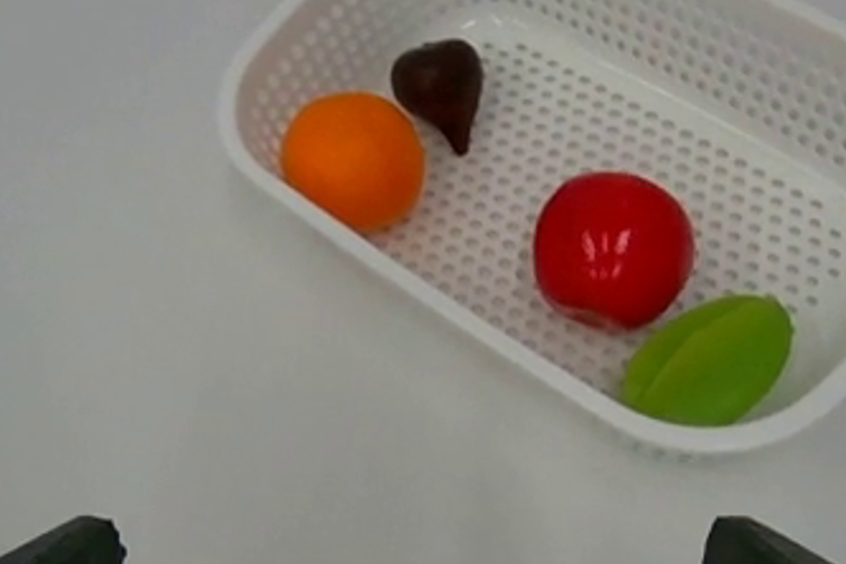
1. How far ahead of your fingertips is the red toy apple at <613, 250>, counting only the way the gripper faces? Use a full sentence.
The approach-axis offset between the TCP and the red toy apple at <613, 250> is 0.273m.
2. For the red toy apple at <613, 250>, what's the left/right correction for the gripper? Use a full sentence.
In the left-right direction, the red toy apple at <613, 250> is displaced from the claw by 0.089m right.
